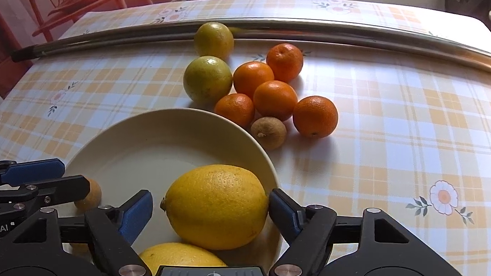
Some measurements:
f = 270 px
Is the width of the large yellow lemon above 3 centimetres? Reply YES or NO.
YES.
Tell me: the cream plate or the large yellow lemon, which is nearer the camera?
The large yellow lemon.
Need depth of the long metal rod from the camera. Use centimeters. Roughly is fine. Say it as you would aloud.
Twenty-eight centimetres.
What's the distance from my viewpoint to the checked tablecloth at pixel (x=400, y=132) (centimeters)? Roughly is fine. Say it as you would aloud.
Twenty centimetres.
